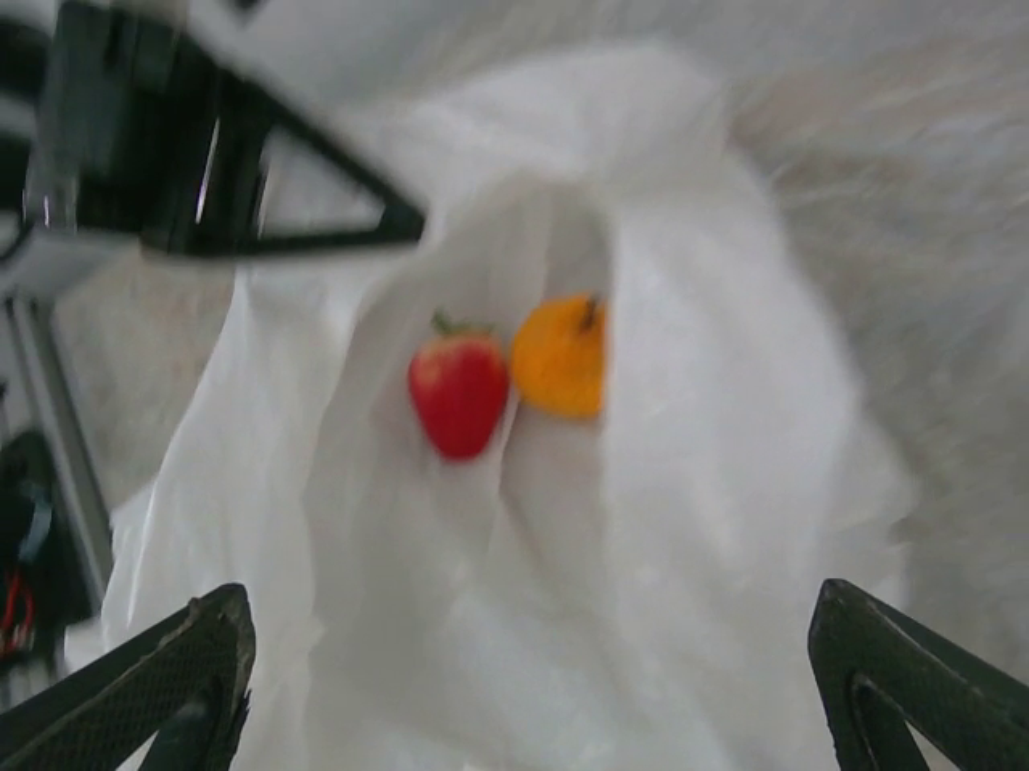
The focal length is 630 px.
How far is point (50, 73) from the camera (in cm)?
16.6
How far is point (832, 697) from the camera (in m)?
0.09
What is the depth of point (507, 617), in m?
0.31
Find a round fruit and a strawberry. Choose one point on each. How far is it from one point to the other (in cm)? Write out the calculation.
Round fruit: pixel (558, 357), depth ≈ 31.4 cm
Strawberry: pixel (459, 394), depth ≈ 34.6 cm
Gap across the image ≈ 5.6 cm
Depth gap = 34.6 - 31.4 = 3.2 cm
Straight-line distance = sqrt(gap across the image^2 + depth gap^2) = sqrt(5.6^2 + 3.2^2) = 6.4 cm
